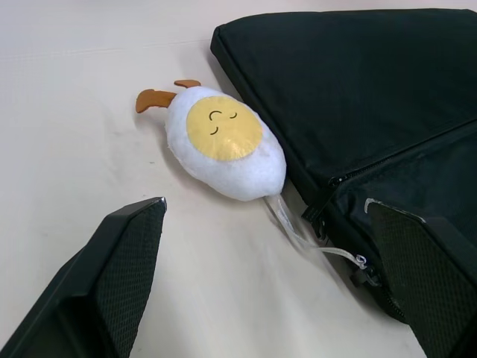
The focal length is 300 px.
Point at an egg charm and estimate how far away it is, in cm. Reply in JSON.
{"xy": [219, 139], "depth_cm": 18.1}
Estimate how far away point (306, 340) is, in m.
0.155
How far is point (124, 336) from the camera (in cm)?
6.7
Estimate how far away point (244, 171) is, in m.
0.183
